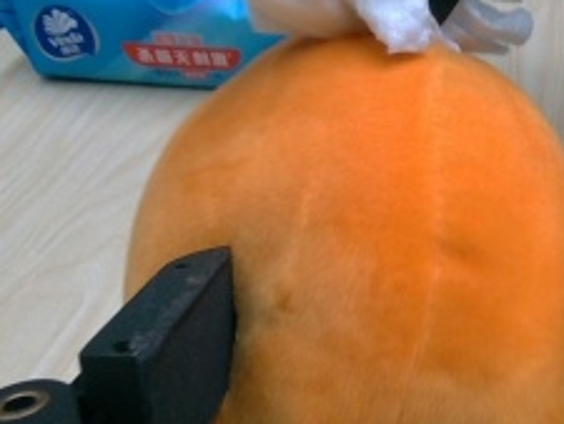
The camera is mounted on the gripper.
Q: Is point (x=487, y=372) nearer the camera than point (x=457, y=23), or is it the reverse?
(A) point (x=487, y=372)
(B) point (x=457, y=23)
A: A
Q: Please tell me the depth of point (x=56, y=104) as seen from the camera.
(A) 19 cm
(B) 32 cm
A: B
Q: Would point (x=369, y=319) be farther from the viewpoint than point (x=154, y=114)?
(A) No
(B) Yes
A: A
Q: Tell me the distance between point (x=457, y=23) and point (x=154, y=114).
(A) 20 cm
(B) 11 cm
A: A
Q: Is point (x=246, y=367) out past 12 cm from the camera?
(A) Yes
(B) No
A: B
Q: How far back from the lens is point (x=304, y=344)?
(A) 8 cm
(B) 11 cm
A: A
Q: What is the distance between point (x=487, y=372) and point (x=246, y=367), measured point to point?
(A) 2 cm
(B) 4 cm
(C) 7 cm
A: B
